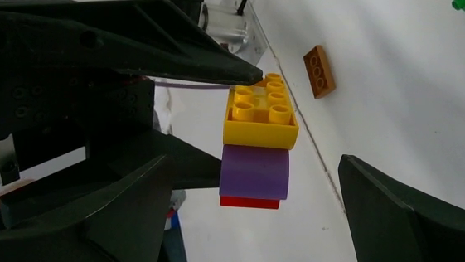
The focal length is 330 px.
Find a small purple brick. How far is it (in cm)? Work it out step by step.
Pixel: (254, 172)
Endpoints: (221, 170), (288, 175)
Size in pixels = sqrt((288 - 221)**2 + (175 - 170)**2) = 67 px
Real size ~ 3.0 cm
Depth = focal length * real size / size in pixels = 330 * 3.0 / 67 = 14.8 cm
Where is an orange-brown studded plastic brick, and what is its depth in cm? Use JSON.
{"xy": [316, 60], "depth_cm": 42.5}
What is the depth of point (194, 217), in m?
0.815
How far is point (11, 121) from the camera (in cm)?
15.2
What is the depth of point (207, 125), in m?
0.743
